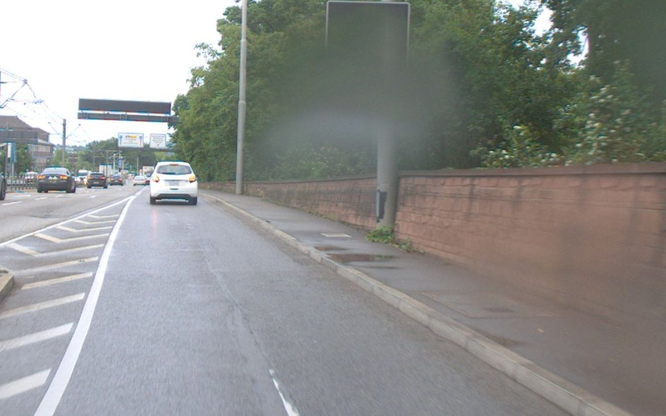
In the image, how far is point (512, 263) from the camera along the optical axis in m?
11.9

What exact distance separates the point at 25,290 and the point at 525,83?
15.4 meters

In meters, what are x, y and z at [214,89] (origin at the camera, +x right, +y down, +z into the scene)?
(-8.39, -7.99, 68.12)

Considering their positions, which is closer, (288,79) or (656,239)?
(656,239)

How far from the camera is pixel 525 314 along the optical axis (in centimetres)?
944

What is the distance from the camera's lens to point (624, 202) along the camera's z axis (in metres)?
9.17

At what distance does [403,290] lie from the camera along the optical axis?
10.9 meters

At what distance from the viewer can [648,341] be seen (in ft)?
26.6

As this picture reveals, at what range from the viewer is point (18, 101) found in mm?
67482

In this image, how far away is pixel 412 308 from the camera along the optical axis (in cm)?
1016

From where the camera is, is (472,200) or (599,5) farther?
(599,5)

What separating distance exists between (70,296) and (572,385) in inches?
246

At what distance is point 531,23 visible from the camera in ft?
89.6

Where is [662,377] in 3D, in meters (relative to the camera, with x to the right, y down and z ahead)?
(2.18, 1.07, 6.69)

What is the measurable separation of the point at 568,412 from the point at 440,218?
29.1ft

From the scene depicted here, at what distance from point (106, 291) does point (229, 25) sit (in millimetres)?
69410

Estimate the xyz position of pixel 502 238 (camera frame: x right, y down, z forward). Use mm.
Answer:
(2099, 356, 12318)

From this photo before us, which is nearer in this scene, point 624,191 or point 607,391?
point 607,391

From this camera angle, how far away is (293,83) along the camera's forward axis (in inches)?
2297

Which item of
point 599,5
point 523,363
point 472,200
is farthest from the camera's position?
point 599,5

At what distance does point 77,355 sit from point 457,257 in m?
7.30

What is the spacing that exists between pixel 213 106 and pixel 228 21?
720 inches

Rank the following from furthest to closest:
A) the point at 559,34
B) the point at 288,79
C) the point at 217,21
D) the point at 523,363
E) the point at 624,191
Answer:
the point at 217,21, the point at 288,79, the point at 559,34, the point at 624,191, the point at 523,363
